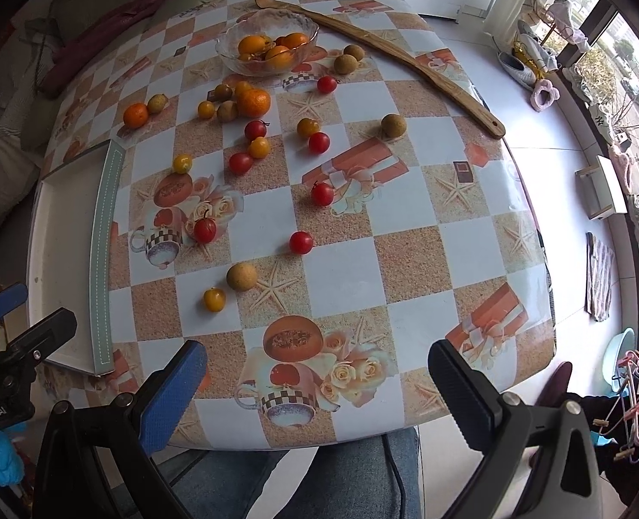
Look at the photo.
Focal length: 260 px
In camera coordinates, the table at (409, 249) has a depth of 231 millimeters.
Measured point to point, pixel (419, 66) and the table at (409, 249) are 242 millimeters apart.
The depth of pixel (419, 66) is 252 millimeters.
